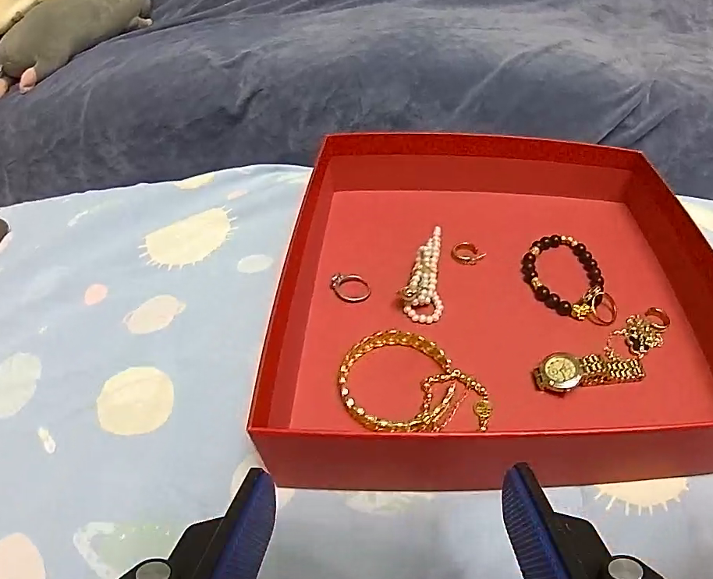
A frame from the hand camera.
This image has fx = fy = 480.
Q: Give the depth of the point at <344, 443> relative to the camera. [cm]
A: 16.4 cm
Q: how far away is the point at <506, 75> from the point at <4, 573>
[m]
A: 0.840 m
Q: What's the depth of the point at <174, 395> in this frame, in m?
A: 0.235 m
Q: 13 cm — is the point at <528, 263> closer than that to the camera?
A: no
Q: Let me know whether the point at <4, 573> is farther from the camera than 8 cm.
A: yes
